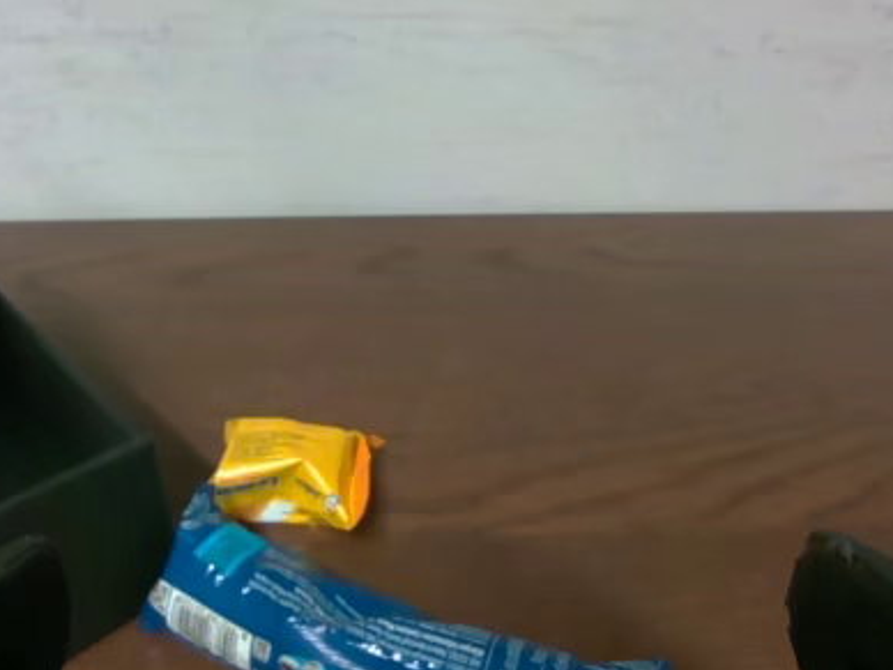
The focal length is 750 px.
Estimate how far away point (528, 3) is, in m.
0.542
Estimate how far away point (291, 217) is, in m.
0.605
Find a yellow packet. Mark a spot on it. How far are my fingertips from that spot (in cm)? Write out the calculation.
Where the fingertips would meet: pixel (422, 591), depth ≈ 9.5 cm
Yellow packet: pixel (288, 480), depth ≈ 30.8 cm
Ahead = object depth - fingertip depth = 30.8 - 9.5 = 21.3 cm
Right of the fingertips ≈ -5.5 cm
Down from the fingertips ≈ 3.2 cm
Straight-line distance = √(ahead² + right² + down²) = √(21.3² + (-5.5)² + 3.2²) = 22.2 cm
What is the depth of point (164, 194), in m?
0.602
